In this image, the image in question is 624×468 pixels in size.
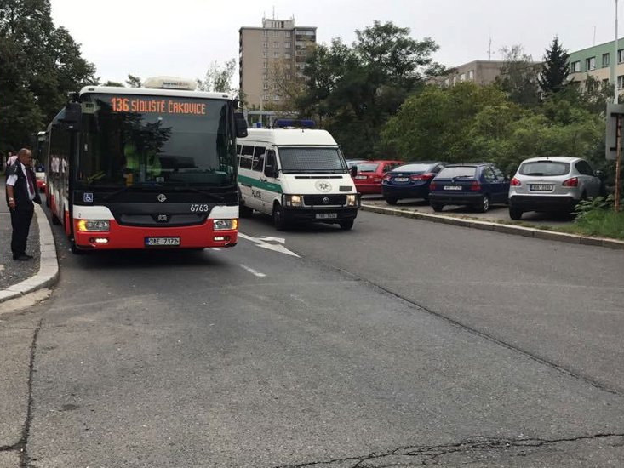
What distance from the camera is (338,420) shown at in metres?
4.61

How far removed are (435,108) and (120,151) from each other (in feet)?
93.7

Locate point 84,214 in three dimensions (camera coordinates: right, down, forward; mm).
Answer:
(-3326, -293, 10713)

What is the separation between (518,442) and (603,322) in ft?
12.3

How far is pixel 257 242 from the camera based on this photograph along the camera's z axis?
15.1 metres

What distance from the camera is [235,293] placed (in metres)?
9.20

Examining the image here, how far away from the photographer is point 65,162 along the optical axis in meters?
12.5

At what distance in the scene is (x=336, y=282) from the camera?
10063mm

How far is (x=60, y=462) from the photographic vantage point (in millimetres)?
3902

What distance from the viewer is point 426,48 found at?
6809cm

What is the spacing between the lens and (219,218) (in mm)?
11393

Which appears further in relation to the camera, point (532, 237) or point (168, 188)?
point (532, 237)

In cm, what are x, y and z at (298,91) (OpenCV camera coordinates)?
(-131, -1357, 7072)

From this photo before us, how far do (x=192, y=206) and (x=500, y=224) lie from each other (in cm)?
963

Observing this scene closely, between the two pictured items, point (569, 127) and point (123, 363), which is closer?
point (123, 363)

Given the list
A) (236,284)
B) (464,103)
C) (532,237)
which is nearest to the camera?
(236,284)

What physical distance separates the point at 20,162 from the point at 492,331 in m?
7.93

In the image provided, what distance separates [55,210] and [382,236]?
788 cm

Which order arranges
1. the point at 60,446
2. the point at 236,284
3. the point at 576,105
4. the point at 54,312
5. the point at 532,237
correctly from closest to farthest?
the point at 60,446 < the point at 54,312 < the point at 236,284 < the point at 532,237 < the point at 576,105

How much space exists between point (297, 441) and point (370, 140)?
58954 mm

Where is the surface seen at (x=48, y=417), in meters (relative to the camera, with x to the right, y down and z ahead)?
(-1.66, 1.16, 4.60)

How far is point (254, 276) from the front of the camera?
34.9 ft

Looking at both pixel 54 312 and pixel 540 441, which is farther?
pixel 54 312
